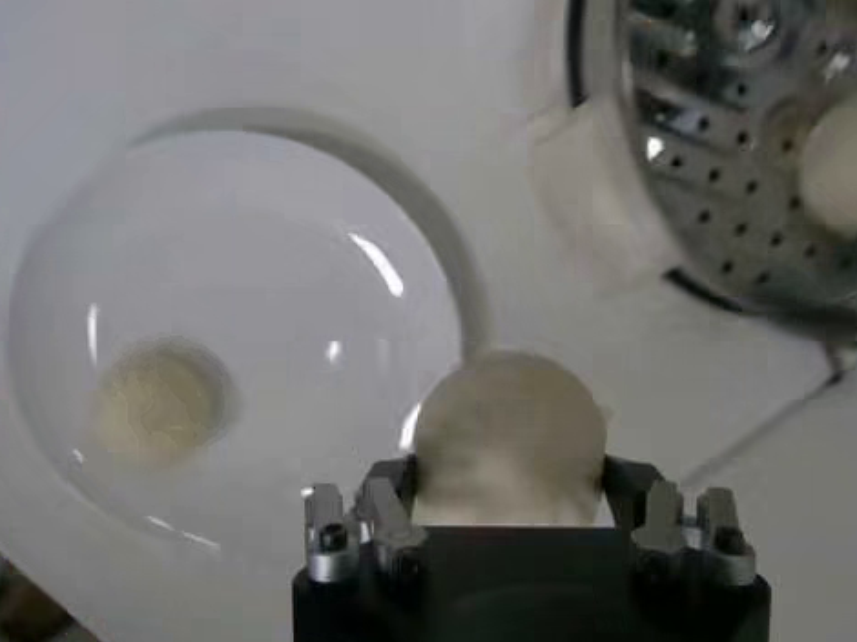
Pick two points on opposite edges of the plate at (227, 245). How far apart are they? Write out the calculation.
Real size ≈ 32.8 cm
Edge pixels: (72, 485), (373, 184)
Size in pixels = √((373 - 72)² + (485 - 184)²) = 426 px
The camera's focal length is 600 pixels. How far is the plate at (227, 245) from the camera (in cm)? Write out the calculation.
Distance from the camera = focal length × real size / size in pixels = 600 × 32.8 / 426 = 46.2 cm
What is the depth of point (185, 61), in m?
0.40
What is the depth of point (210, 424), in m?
0.46
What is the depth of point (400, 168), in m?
0.44
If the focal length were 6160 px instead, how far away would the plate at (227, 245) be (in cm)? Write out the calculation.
Distance from the camera = focal length × real size / size in pixels = 6160 × 32.8 / 426 = 474.3 cm
